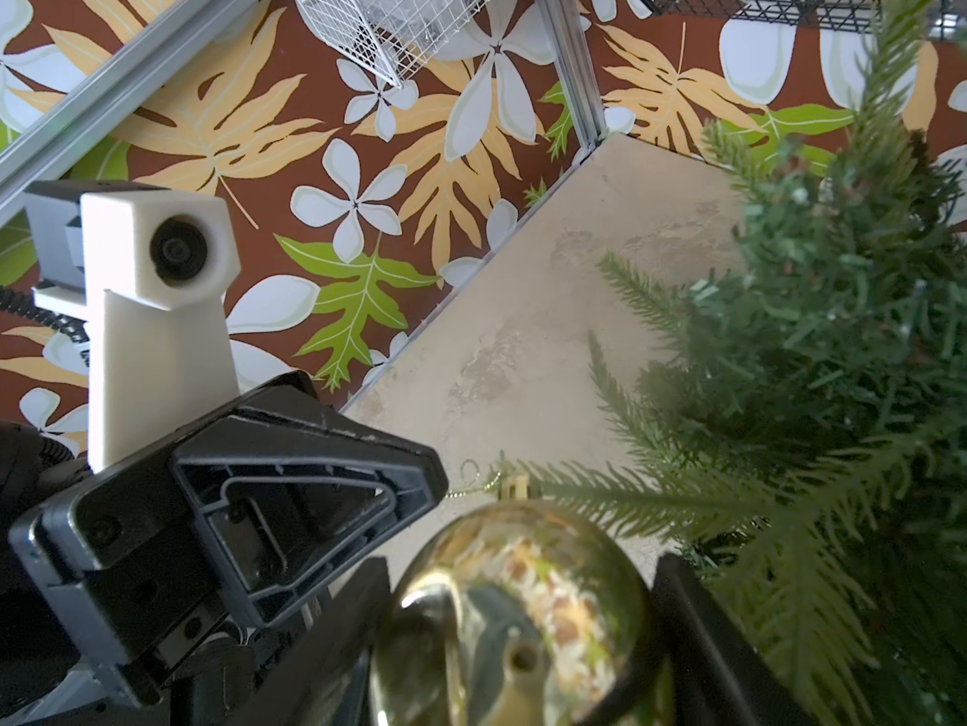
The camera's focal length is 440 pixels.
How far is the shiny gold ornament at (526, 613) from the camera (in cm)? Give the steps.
Actual size ≈ 4.6 cm
Opposite edges: (390, 613), (653, 613)
Apparent size = 653 − 390 = 263 px
Depth = focal length × actual size ÷ apparent size = 440 × 4.6 ÷ 263 = 7.7 cm
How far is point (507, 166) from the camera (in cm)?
68.5
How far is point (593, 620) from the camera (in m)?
0.07
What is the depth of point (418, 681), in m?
0.07
